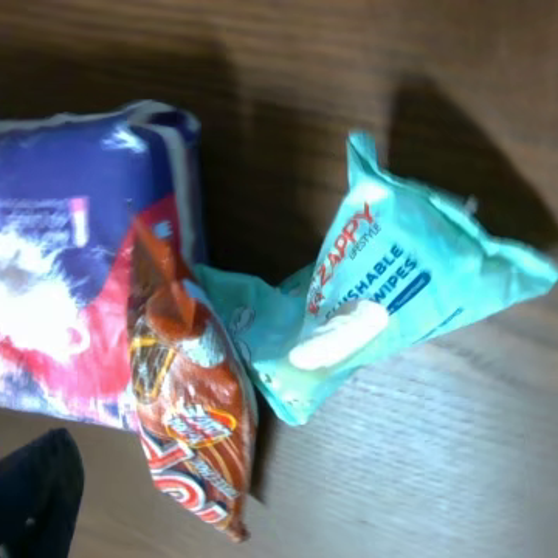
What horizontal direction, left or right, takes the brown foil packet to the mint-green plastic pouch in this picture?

right

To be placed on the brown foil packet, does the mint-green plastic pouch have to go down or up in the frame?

down

